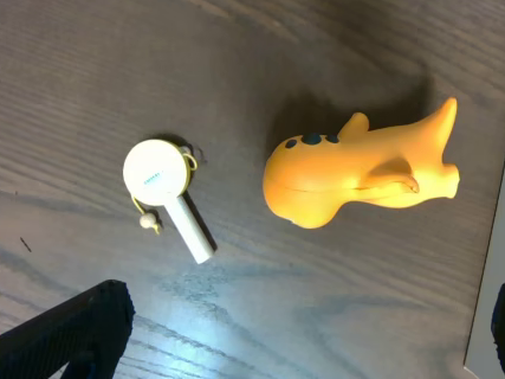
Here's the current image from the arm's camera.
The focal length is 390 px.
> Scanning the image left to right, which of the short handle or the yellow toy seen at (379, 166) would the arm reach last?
the yellow toy
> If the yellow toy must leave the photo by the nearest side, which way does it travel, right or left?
right
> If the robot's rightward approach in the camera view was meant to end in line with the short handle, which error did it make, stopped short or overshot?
overshot
